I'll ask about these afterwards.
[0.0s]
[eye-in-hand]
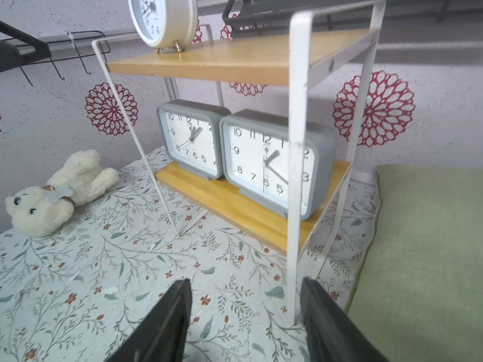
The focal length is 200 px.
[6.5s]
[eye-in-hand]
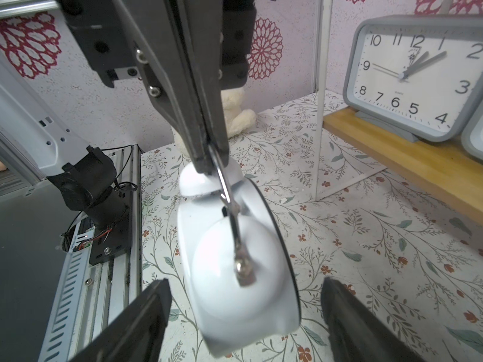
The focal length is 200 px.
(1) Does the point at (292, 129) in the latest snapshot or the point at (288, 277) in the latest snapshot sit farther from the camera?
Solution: point at (292, 129) in the latest snapshot
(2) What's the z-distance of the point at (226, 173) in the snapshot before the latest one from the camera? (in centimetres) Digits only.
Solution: 31.5
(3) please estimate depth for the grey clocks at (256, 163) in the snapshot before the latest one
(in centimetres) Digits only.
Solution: 27.4
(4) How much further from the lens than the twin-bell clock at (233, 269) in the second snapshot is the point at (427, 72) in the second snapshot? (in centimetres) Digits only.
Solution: 12.2
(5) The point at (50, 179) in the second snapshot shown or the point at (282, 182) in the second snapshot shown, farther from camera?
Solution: point at (282, 182) in the second snapshot shown
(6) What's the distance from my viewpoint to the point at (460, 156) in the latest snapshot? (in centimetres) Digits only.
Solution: 19.7
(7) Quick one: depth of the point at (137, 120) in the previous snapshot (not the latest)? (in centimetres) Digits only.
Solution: 81.6
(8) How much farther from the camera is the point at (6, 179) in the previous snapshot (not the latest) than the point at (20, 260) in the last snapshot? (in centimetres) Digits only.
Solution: 16.1
